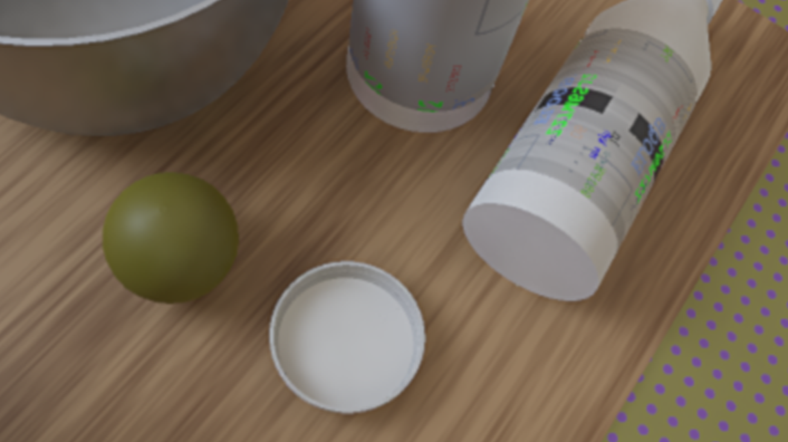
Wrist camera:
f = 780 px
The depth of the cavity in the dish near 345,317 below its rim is 1 centimeter.
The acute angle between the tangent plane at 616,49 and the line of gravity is 64°.
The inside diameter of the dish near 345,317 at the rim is 5 centimeters.
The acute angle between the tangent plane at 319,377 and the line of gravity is 90°.
